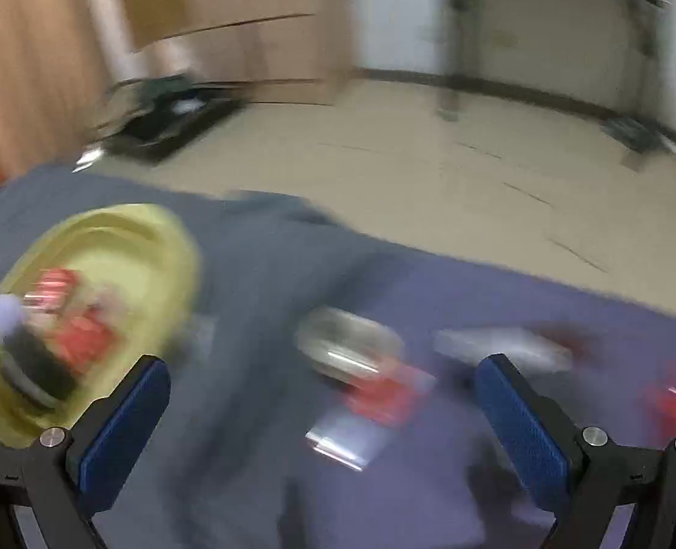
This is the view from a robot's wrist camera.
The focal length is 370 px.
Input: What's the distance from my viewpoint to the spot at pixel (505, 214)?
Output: The camera is 106.4 cm from the spot at pixel (505, 214).
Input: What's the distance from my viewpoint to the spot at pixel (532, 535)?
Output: The camera is 17.6 cm from the spot at pixel (532, 535).
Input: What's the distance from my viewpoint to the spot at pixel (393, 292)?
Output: The camera is 32.0 cm from the spot at pixel (393, 292).
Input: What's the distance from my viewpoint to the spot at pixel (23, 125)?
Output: The camera is 113.4 cm from the spot at pixel (23, 125).
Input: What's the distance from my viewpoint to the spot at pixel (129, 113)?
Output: The camera is 152.0 cm from the spot at pixel (129, 113).
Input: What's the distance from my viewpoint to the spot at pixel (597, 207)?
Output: The camera is 102.9 cm from the spot at pixel (597, 207).
